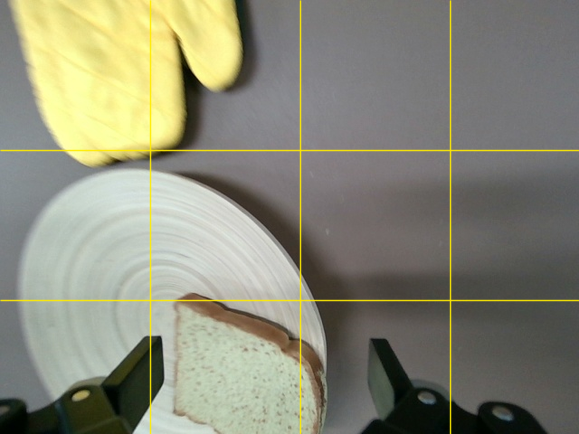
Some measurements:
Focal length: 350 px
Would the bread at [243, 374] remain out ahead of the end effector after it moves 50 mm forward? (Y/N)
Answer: Y
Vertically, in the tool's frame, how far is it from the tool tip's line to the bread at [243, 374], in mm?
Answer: Down by 70 mm
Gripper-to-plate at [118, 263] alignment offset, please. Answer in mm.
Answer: Left by 140 mm, up by 3 mm
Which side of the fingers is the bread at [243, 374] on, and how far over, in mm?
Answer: Left by 25 mm
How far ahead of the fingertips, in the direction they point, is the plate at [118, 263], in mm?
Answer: Approximately 146 mm
